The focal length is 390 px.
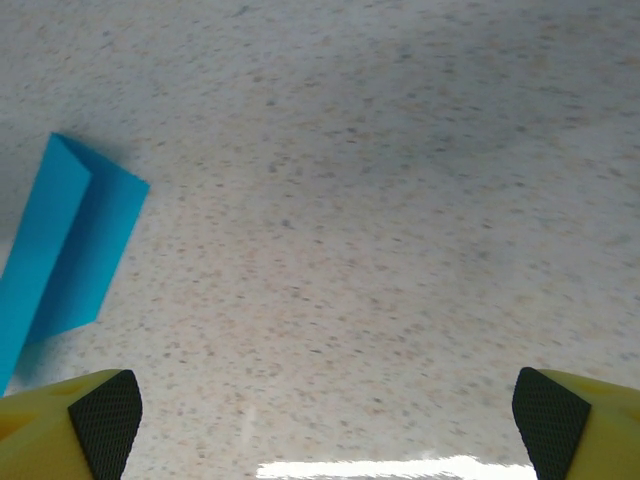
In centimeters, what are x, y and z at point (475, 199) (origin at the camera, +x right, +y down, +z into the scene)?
(7.0, -2.0, 17.7)

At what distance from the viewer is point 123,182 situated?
0.249m

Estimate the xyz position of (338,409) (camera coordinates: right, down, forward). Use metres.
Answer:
(0.009, 0.083, 0.196)

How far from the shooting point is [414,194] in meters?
0.186

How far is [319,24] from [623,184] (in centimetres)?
16.3

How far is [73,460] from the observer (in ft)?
0.232

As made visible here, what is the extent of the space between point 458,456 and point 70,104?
0.324 metres

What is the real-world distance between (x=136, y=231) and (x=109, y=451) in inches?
7.41

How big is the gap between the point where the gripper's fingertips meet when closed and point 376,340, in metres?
0.101

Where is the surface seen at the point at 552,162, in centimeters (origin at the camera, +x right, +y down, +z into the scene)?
(9.9, -3.5, 16.6)

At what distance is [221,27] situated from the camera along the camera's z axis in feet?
0.755

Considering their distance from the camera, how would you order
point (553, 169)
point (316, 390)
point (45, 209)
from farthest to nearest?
point (45, 209) > point (316, 390) > point (553, 169)

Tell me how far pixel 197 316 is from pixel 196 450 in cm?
7.7

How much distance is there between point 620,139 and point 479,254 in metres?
0.072

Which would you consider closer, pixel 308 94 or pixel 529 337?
pixel 529 337

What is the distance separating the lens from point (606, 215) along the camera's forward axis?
0.519 feet

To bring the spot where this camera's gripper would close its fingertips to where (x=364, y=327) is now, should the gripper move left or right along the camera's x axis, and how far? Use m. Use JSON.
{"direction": "right", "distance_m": 0.020}

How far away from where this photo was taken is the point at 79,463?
73 mm

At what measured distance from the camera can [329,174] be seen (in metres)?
0.203

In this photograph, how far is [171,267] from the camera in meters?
0.236

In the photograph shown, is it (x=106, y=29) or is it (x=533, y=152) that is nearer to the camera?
(x=533, y=152)

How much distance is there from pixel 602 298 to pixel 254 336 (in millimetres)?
164

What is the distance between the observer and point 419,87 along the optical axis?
18.8 cm

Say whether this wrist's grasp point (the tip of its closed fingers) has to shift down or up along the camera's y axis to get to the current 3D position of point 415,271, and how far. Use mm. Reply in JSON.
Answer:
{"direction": "up", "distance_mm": 22}

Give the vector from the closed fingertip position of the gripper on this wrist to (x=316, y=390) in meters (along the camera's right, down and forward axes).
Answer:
(-0.004, 0.040, 0.107)

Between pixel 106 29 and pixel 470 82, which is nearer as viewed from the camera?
pixel 470 82

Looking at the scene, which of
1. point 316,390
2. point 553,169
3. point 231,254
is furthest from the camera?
point 231,254
